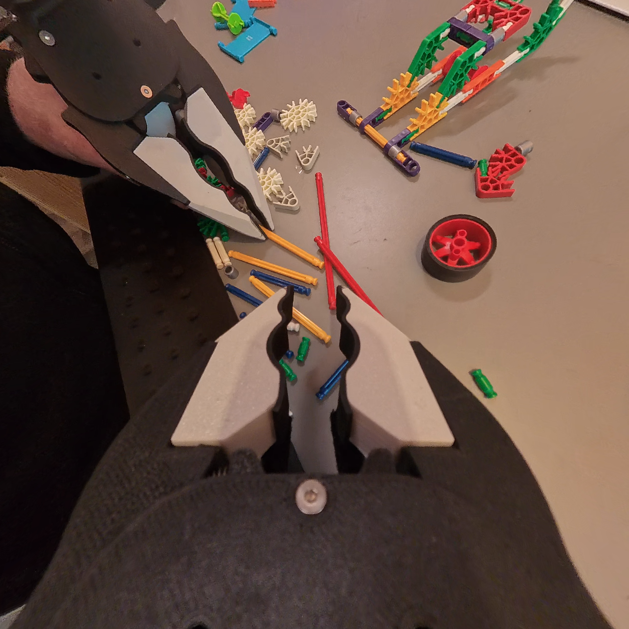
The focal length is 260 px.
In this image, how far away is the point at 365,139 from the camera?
24.4cm

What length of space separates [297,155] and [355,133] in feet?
0.19

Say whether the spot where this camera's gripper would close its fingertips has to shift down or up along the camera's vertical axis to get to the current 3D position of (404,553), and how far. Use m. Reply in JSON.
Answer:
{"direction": "down", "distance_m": 0.054}

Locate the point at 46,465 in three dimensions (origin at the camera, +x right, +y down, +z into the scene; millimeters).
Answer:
(-159, 89, 156)

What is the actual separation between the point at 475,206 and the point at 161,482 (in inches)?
9.56

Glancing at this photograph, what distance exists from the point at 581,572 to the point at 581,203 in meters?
0.22

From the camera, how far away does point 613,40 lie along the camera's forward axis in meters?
0.22

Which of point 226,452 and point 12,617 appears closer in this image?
point 226,452

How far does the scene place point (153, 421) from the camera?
0.218ft

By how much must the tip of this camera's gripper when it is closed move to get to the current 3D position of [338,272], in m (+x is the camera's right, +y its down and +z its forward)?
(0.019, -0.019, 0.057)

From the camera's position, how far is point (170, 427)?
6.5 centimetres

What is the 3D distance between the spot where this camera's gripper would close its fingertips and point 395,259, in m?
0.08

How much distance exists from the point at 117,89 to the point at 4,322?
0.15 m

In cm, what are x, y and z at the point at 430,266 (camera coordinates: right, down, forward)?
(8.2, -3.4, 18.5)

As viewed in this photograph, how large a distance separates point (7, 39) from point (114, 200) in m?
0.32

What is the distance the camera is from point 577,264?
173mm

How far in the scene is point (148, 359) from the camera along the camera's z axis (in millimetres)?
201

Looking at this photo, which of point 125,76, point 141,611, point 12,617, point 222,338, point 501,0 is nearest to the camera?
point 141,611

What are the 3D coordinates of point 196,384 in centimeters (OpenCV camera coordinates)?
(-3.5, 2.0, 7.7)

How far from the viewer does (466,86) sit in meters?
0.22

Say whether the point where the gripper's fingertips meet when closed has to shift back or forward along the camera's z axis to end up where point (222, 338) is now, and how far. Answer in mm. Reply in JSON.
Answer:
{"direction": "back", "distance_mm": 58}

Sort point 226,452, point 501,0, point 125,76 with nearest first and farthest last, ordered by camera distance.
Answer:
point 226,452 → point 125,76 → point 501,0

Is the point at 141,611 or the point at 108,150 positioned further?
the point at 108,150

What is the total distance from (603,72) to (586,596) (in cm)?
34.6

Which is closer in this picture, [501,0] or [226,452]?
[226,452]

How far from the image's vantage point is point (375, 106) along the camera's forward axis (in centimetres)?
25.4

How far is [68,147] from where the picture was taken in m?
0.19
